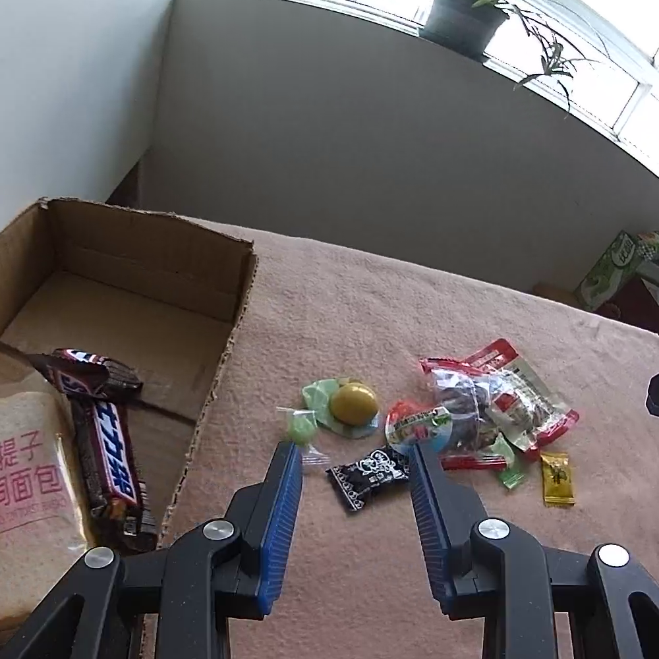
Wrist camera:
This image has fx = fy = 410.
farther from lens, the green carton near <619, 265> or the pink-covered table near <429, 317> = green carton
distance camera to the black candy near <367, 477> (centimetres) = 21.9
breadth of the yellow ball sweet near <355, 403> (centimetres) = 3.0
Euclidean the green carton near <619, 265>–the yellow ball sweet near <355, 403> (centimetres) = 97.8
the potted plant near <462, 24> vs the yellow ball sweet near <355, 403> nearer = yellow ball sweet
